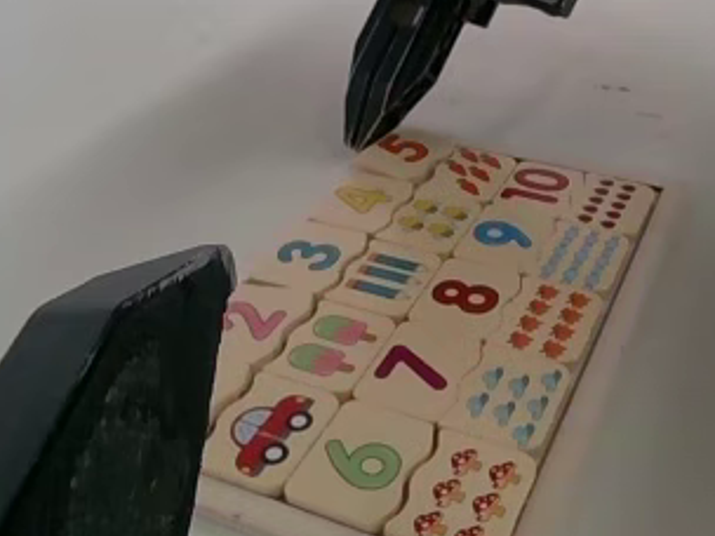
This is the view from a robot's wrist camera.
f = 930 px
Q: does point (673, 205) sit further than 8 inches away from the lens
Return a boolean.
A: True
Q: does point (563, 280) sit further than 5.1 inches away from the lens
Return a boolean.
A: True
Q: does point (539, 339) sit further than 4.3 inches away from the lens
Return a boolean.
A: True
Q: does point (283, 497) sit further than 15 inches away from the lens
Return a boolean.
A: False
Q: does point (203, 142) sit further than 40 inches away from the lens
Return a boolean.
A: False
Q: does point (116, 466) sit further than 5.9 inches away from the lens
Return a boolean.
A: False
